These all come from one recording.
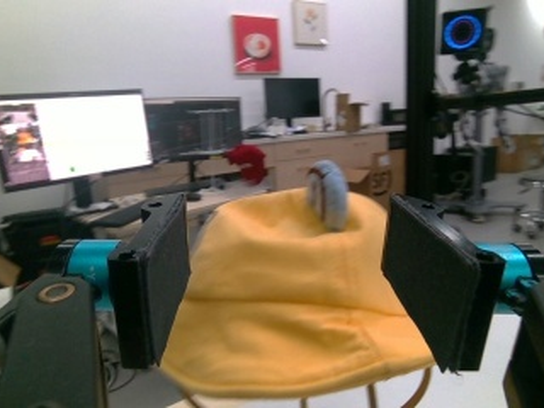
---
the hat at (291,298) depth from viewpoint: 0.182 m
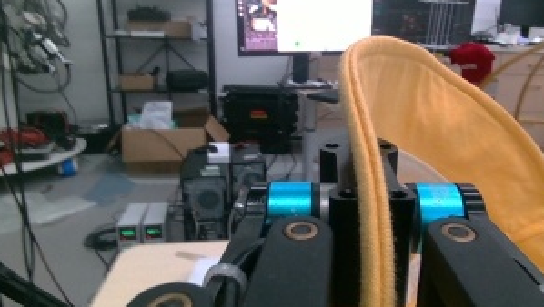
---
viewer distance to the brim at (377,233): 0.075 m
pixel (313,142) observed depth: 1.926 m
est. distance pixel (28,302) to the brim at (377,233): 1.258 m
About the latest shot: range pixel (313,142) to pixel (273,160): 0.867 m
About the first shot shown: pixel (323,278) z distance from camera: 0.182 m
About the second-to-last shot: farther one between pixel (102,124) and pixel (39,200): pixel (39,200)
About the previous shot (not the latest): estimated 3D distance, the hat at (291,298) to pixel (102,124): 1.604 m
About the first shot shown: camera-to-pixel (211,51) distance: 3.173 m
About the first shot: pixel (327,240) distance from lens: 0.195 m
